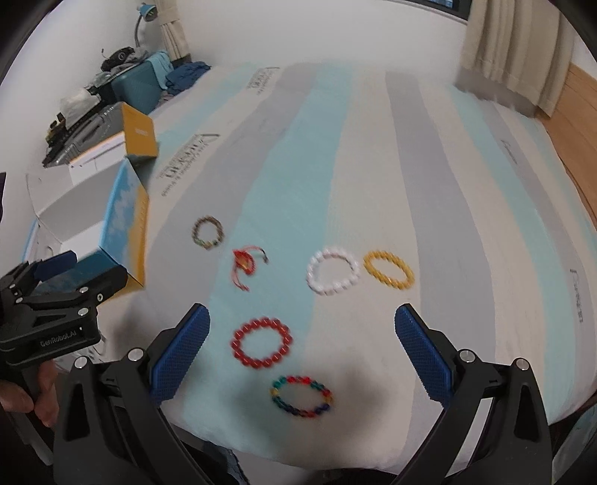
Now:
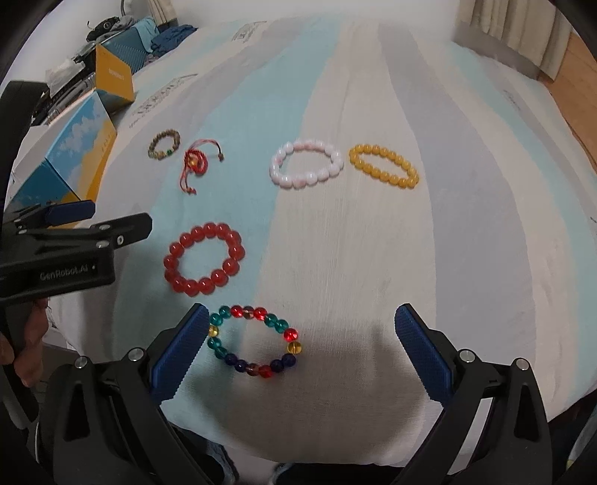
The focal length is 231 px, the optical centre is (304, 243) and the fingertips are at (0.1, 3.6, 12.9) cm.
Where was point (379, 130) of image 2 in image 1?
[388, 230]
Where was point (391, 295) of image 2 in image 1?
[390, 366]
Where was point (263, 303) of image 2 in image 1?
[308, 374]
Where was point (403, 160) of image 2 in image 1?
[403, 263]
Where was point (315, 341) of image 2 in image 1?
[344, 396]
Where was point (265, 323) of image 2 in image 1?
[310, 386]
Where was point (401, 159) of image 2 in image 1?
[402, 262]
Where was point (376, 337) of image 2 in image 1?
[385, 393]
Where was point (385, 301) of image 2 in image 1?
[388, 371]
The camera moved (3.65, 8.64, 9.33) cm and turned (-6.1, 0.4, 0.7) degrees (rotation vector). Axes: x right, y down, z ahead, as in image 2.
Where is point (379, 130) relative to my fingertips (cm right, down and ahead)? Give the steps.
Match in image 1: (388, 230)
Lens distortion: too large to triangulate
Estimated depth ~ 26.1 cm
Right of the camera ~ 9.7 cm
Down from the camera ~ -14.7 cm
From the fingertips = (right, down, depth) - fingertips = (9.7, -14.7, 26.1) - (0.1, 3.6, 12.9) = (9.6, -18.3, 13.2) cm
If I closed now, would that point be between the fingertips? no
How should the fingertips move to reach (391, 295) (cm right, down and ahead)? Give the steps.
Match in image 1: (390, 366)
Lens distortion: too large to triangulate
Estimated depth ~ 16.9 cm
Right of the camera ~ 6.8 cm
Down from the camera ~ 4.1 cm
From the fingertips = (right, down, depth) - fingertips = (6.8, 4.1, 16.9) - (0.1, 3.6, 12.9) = (6.7, 0.5, 4.0) cm
If I closed now, would that point be between the fingertips? no
